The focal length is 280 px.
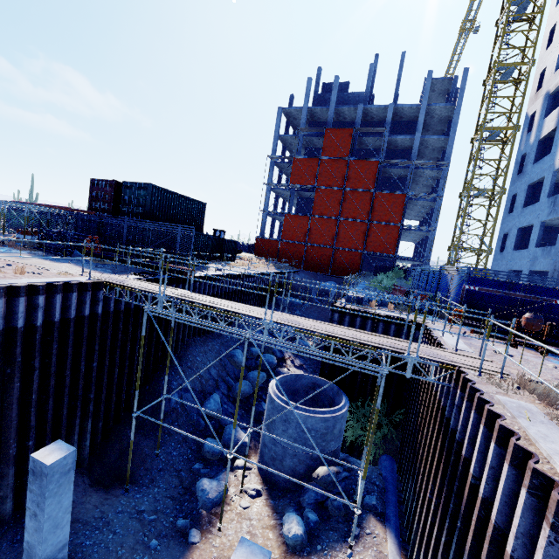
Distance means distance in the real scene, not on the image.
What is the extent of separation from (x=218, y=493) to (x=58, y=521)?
519cm

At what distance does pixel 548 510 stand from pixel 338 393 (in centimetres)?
974

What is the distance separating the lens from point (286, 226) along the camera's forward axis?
40.8 meters

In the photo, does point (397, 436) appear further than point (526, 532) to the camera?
Yes

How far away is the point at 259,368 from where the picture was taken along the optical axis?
397 inches

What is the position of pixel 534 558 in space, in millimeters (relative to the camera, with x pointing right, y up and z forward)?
(2823, -3083, 3088)

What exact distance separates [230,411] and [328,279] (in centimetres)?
2376

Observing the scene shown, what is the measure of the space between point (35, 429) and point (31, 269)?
17.9 ft

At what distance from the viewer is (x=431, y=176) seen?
3888cm

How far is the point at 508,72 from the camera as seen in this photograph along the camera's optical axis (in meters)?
23.6

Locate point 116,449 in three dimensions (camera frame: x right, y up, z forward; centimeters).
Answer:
(-698, -728, 1198)

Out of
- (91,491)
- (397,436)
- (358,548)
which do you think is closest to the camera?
(358,548)

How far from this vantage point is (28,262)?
1197 cm

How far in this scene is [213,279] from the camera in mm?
17906

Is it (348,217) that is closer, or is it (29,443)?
(29,443)

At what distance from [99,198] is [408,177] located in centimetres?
3530

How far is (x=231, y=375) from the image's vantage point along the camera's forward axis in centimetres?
1717

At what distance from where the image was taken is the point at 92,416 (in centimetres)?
1121

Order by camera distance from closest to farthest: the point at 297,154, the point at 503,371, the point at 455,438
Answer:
the point at 455,438 < the point at 503,371 < the point at 297,154

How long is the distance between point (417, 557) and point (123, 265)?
1592 centimetres

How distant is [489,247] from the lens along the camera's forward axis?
23516 millimetres

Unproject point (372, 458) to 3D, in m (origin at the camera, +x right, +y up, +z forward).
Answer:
(4.24, -8.18, 12.74)

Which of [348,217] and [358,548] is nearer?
[358,548]
